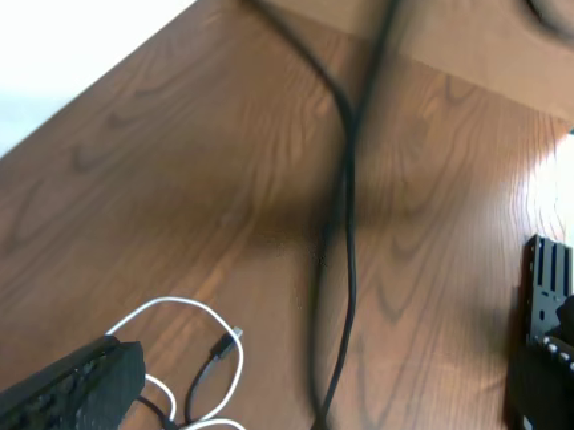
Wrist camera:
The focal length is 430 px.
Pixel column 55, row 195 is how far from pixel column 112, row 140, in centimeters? 11.7 centimeters.
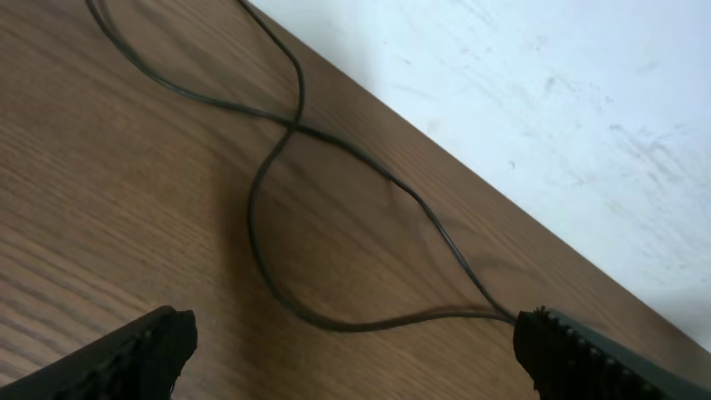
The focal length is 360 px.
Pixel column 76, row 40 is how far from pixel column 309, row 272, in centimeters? 25.6 centimeters.
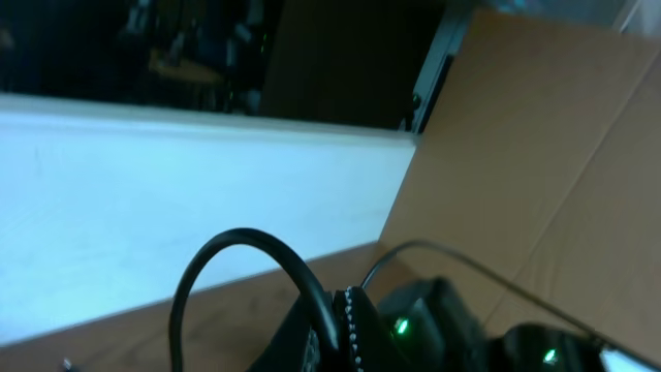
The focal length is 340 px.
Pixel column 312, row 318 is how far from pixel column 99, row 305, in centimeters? 67.8 centimeters.
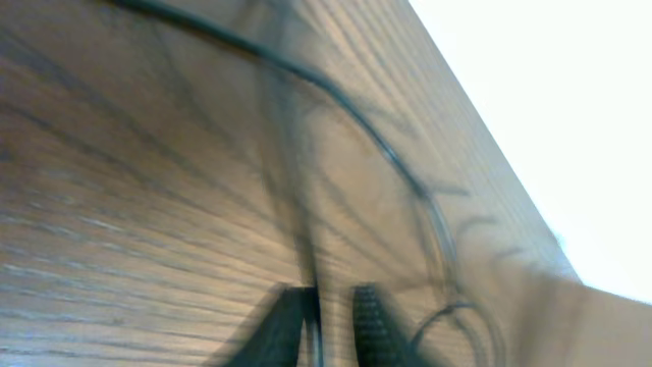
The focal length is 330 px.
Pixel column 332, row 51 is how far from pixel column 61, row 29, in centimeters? 11.0 centimeters.
